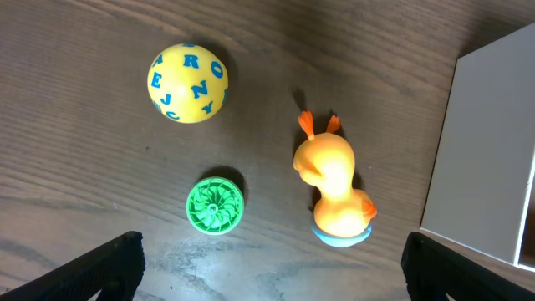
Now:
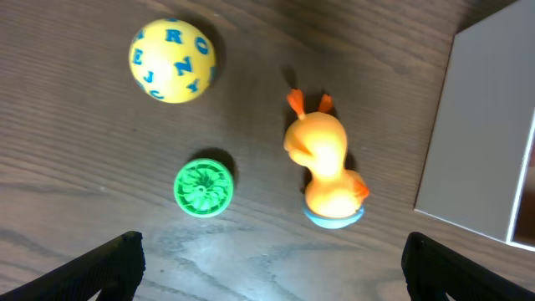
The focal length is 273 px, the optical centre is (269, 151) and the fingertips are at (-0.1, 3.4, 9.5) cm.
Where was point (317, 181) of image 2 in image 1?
[326, 200]
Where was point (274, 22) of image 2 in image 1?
[284, 45]
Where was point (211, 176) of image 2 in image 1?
[222, 194]
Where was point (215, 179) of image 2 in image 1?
[226, 197]
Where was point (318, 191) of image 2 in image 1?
[326, 210]
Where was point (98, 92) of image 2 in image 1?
[113, 111]
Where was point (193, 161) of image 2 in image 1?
[205, 180]
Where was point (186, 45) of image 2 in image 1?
[203, 69]
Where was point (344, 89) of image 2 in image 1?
[352, 110]
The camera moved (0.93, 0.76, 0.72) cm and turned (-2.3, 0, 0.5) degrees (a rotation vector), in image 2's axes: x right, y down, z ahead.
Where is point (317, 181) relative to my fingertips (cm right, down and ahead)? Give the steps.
Match in image 1: (326, 200)
Lens distortion: small
Corrected for the turn = (326, 200) rotated by (2.3, 0, -0.5) degrees = (326, 188)
Disparity in x = 326 − 317 = 9 px, too small to triangulate
Depth by eye ≈ 23.1 cm
Right of the camera = (x − centre x) × depth / focal length = (317 − 269) × 23.1 / 273 = 4.1 cm
Down from the camera = (y − centre y) × depth / focal length = (181 − 151) × 23.1 / 273 = 2.5 cm
Offset = (right, down, depth) − fingertips = (4.1, 2.5, 23.1) − (-0.1, 3.4, 9.5) = (4.2, -0.9, 13.6) cm
Between the fingers? no
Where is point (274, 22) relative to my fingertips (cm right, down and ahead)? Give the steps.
Match in image 1: (284, 45)
Lens distortion: small, but the point shifts too little to triangulate reliably
Depth by eye ≈ 26.4 cm
Right of the camera = (x − centre x) × depth / focal length = (274 − 269) × 26.4 / 273 = 0.5 cm
Down from the camera = (y − centre y) × depth / focal length = (22 − 151) × 26.4 / 273 = -12.5 cm
Offset = (right, down, depth) − fingertips = (0.5, -12.5, 26.4) − (-0.1, 3.4, 9.5) = (0.6, -15.9, 16.9) cm
Between the fingers? no
